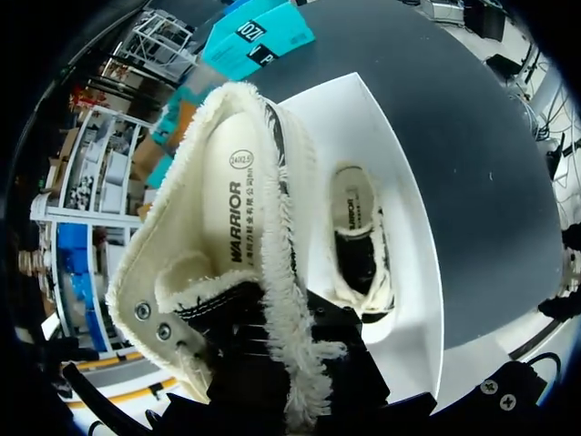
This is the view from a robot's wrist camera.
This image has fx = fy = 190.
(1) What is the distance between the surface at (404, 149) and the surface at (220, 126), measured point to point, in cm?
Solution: Close to 28.0 cm.
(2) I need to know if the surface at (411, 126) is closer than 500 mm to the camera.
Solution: Yes.
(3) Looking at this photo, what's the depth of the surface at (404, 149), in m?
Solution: 0.257 m, roughly.
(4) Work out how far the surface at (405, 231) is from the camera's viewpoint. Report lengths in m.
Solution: About 0.247 m.
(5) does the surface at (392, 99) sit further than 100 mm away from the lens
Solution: Yes.
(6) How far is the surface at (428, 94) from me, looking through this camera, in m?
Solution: I'd estimate 0.232 m.
